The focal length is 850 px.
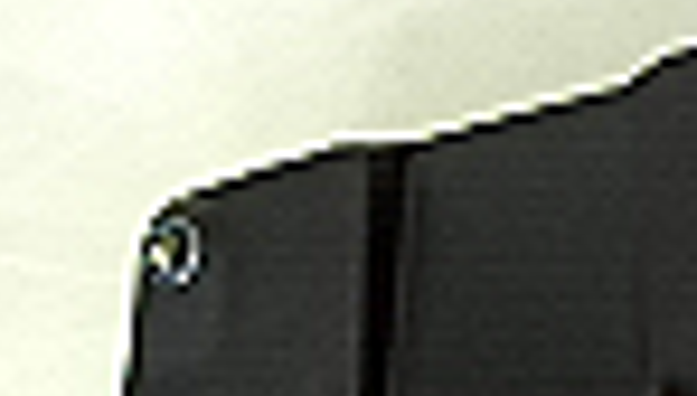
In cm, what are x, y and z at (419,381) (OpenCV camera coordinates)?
(4.7, 12.2, 55.7)

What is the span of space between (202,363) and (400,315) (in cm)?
15.8

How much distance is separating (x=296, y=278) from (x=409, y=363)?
0.103 metres

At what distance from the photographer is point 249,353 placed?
0.615 meters

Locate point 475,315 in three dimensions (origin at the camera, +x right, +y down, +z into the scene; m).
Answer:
(0.083, 0.077, 0.549)

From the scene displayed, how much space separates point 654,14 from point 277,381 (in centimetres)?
49.4

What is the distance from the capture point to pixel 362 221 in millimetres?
592

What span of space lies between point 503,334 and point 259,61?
630 mm

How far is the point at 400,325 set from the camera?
58.0 centimetres

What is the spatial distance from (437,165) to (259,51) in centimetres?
50.3

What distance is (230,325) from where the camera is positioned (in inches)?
25.03

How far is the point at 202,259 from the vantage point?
26.32 inches

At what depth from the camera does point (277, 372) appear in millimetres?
593

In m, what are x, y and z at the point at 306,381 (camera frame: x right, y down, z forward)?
(-0.027, 0.124, 0.574)

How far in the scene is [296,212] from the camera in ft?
2.075

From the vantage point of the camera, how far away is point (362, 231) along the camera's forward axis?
589mm

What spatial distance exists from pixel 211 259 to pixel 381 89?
0.359 m

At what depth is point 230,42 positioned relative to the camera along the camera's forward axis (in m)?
1.110
